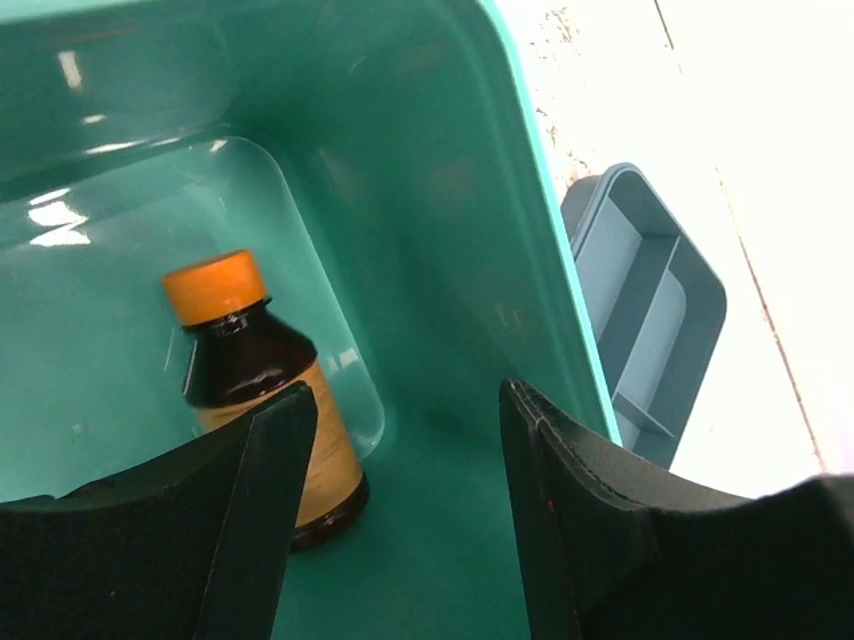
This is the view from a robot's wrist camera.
Do we move right or left to line up with the bottle?
left

Could you work out how far sideways the hand has to go to line up with the orange cap, in centimetres? Digits only. Count right as positive.
-5.5

How far in front of the tool tip does the bottle sit along the gripper's axis, ignoring sideways offset, in centimetres? Digits only.
1.3

would 1.5cm of forward travel leave the gripper short of the orange cap
Yes or no?
yes

